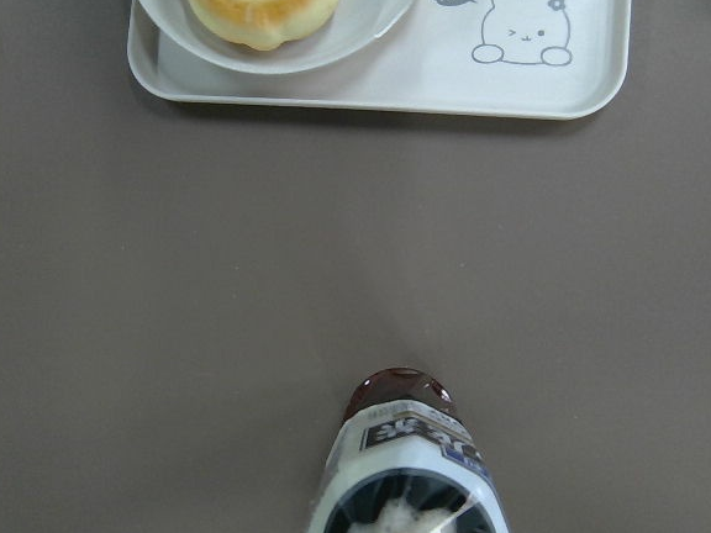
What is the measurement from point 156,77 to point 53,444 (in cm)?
24.6

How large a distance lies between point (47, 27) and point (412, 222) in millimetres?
278

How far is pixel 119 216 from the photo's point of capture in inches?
14.58

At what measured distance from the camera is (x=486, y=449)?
1.111 feet

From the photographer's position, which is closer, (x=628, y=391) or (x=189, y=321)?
(x=628, y=391)

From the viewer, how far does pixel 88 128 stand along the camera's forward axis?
37.6cm

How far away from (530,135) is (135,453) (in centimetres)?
31.5

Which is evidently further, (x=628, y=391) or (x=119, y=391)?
(x=119, y=391)

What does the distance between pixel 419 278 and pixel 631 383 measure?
0.453 ft

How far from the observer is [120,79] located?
37.6cm

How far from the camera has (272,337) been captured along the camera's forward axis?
0.356 m

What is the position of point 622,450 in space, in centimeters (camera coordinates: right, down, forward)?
(15.6, 10.8, 33.1)

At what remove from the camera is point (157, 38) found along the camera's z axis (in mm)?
373

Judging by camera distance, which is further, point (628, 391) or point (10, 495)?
point (10, 495)

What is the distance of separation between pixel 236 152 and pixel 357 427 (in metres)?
0.208

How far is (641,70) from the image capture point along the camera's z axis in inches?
13.47

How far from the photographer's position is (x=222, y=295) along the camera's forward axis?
0.360 meters

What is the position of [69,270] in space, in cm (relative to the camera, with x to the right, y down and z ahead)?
(-18.5, 0.3, 37.2)

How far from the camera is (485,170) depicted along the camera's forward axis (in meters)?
0.348

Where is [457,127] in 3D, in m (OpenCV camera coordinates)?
(0.063, -0.086, 0.351)

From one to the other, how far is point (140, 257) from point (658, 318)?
320 millimetres
